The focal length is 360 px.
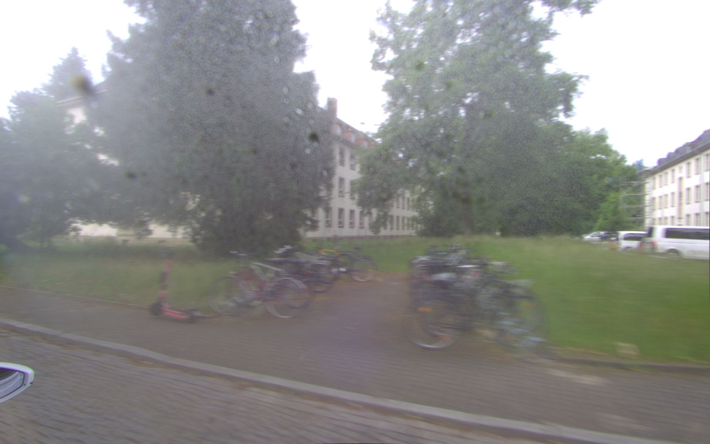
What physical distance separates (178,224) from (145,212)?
2123 millimetres

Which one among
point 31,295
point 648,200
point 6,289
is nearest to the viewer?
point 31,295

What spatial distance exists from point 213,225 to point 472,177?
15859 mm

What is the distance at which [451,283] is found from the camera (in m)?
4.58

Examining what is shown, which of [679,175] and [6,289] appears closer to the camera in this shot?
[6,289]

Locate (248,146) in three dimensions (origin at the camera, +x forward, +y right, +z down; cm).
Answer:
(1151, -339, -251)

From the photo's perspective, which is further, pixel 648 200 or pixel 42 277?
pixel 648 200

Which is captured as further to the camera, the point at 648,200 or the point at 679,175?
the point at 648,200

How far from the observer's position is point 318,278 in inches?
347

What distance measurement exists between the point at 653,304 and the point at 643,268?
0.79 metres

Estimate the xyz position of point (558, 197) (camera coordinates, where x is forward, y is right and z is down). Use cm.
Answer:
(3473, 1948, -292)

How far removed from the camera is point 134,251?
53.1ft

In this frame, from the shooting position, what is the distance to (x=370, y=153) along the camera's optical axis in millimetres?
26337

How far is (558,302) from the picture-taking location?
6.32 metres

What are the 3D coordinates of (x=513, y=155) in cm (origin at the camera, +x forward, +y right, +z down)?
(2457, 1071, -476)

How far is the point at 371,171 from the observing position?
2772cm

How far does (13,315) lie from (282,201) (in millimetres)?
8156

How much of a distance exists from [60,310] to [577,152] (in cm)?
4891

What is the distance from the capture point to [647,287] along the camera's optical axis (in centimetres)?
564

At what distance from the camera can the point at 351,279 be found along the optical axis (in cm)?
1081

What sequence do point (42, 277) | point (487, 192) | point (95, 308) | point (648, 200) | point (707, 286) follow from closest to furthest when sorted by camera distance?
1. point (707, 286)
2. point (95, 308)
3. point (42, 277)
4. point (487, 192)
5. point (648, 200)

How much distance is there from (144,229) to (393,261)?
372 inches

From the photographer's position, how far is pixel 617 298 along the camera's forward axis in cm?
557
